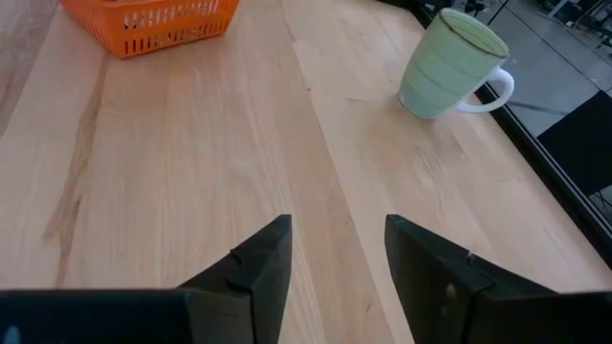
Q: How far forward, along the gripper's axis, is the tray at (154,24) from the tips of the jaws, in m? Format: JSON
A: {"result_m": 0.195}
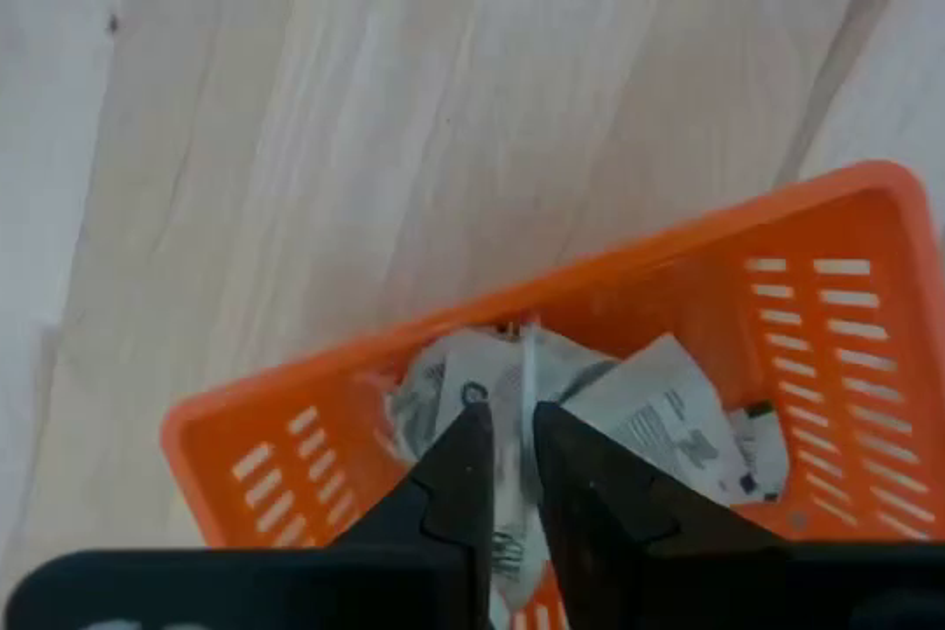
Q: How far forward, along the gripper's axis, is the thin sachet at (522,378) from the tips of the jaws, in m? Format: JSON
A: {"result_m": 0.034}
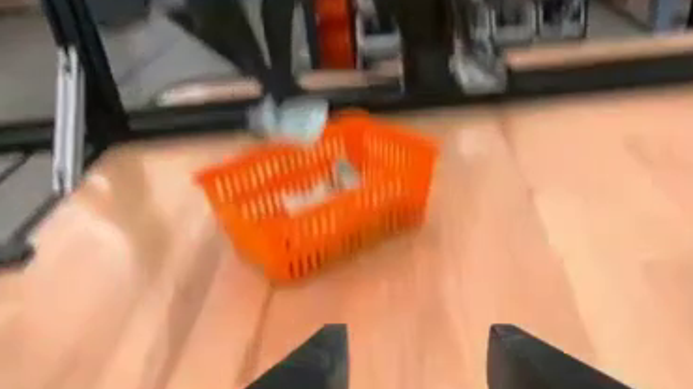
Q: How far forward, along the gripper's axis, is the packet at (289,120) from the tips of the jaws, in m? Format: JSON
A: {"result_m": 0.310}
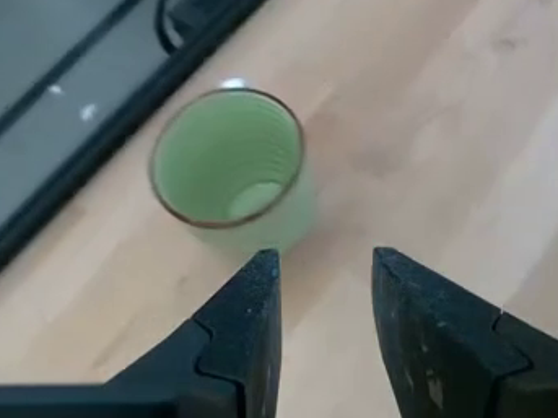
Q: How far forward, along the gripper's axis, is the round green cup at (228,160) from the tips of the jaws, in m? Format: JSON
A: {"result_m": 0.225}
